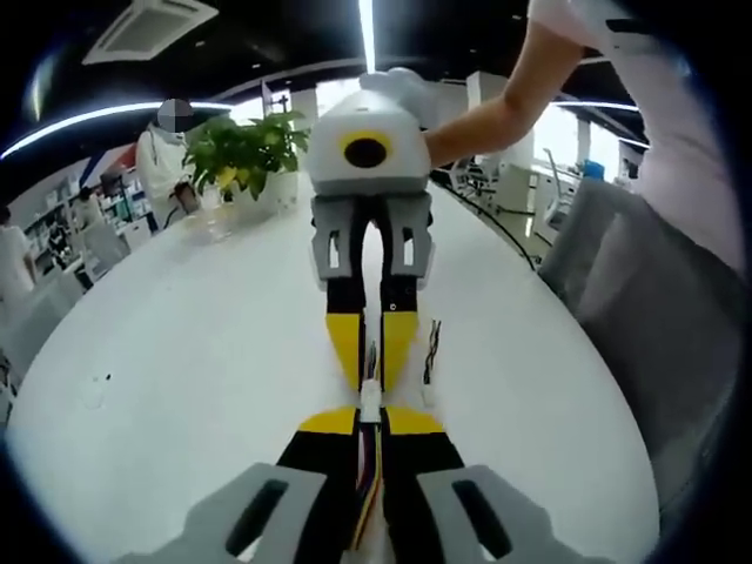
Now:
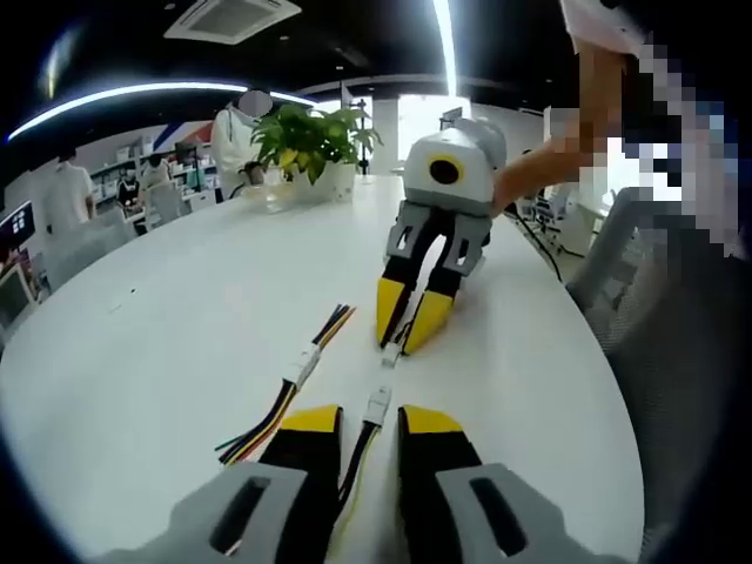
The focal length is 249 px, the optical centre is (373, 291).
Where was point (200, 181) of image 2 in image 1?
[130, 210]
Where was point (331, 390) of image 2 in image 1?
hidden
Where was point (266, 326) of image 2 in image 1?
[287, 394]
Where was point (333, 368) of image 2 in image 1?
hidden
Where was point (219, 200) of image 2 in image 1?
[153, 228]
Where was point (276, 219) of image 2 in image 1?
[225, 245]
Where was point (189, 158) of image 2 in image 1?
[116, 188]
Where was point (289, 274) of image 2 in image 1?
[277, 321]
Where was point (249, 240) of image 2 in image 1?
[210, 281]
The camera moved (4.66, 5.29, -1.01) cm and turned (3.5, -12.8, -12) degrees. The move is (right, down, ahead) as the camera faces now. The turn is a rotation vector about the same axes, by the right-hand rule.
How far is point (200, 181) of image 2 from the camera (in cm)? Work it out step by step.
In image 1: (130, 210)
Lens distortion: too large to triangulate
Depth ≈ 300.2 cm
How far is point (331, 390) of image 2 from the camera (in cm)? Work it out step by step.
In image 1: hidden, so can't triangulate
Depth ≈ 14.4 cm
